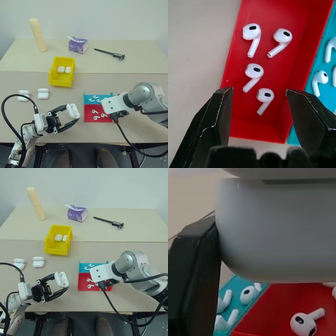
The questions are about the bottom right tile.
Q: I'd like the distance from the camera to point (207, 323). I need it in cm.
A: 8cm
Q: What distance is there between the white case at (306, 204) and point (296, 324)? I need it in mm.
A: 155mm
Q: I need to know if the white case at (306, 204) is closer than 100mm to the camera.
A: yes
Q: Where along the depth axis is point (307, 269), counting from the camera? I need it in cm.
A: 9cm
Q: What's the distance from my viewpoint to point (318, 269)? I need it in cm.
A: 9cm
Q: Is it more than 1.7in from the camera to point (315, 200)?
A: yes
